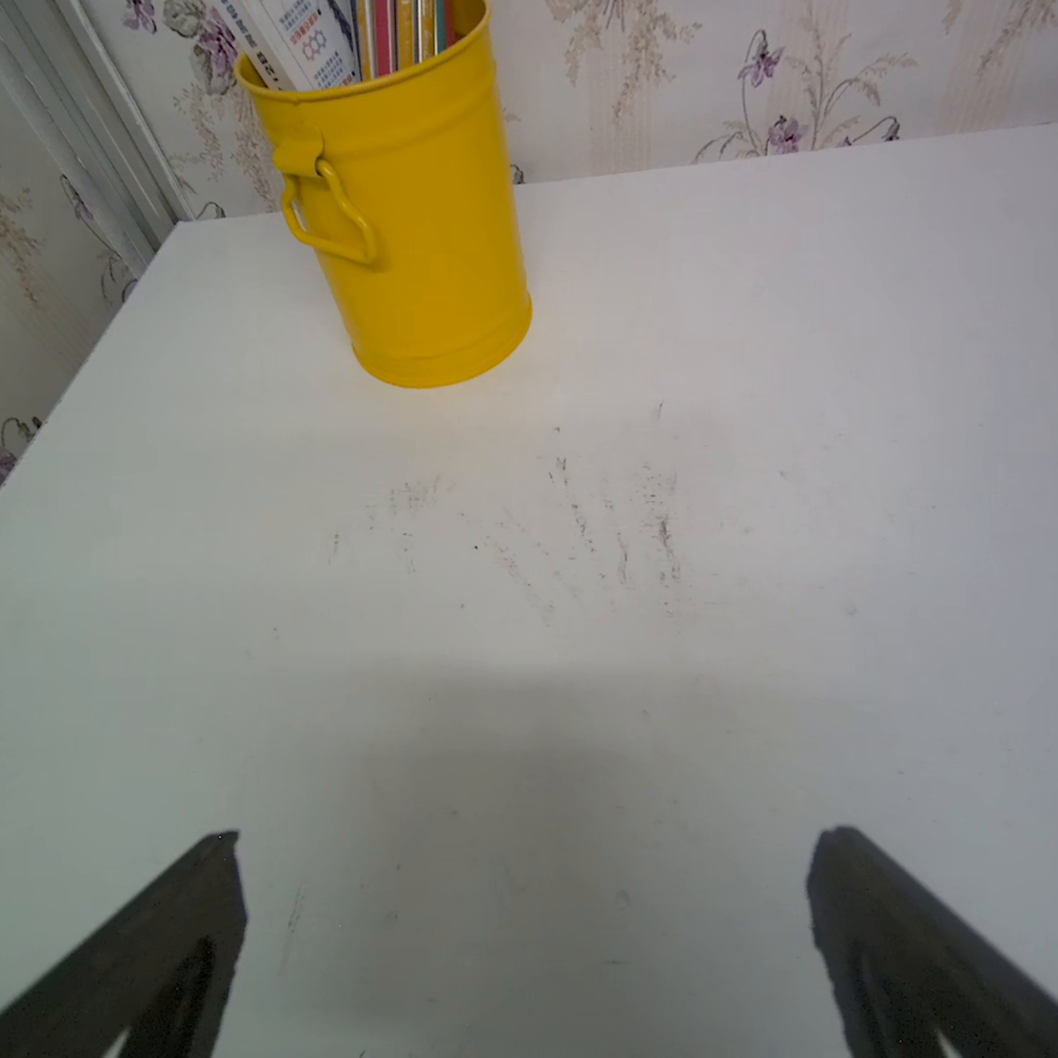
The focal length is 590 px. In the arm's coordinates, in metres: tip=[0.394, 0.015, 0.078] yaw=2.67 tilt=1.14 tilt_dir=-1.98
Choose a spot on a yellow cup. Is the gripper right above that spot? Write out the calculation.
Yellow cup: at (392, 148)
Going straight down, the gripper lands at: (571, 915)
Offset right in the picture ≈ -0.045 m
Offset up in the picture ≈ 0.200 m
Picture right, in the arm's axes = (cos(yaw), sin(yaw)) = (cos(2.67), sin(2.67)) = (-0.891, 0.454)
Picture up, in the arm's axes = (-sin(yaw), cos(yaw)) = (-0.454, -0.891)
Move = offset right × picture right + offset up × picture up = -0.045 × (-0.891, 0.454) + 0.200 × (-0.454, -0.891) = (-0.051, -0.199) m
Goal = tip + move = (0.394, 0.015) + (-0.051, -0.199) = (0.343, -0.184) m
Length of the move = √((-0.051)² + (-0.199)²) = 0.205 m
Lined up (within 0.02 m)? 0.205 ≥ 0.02, so no
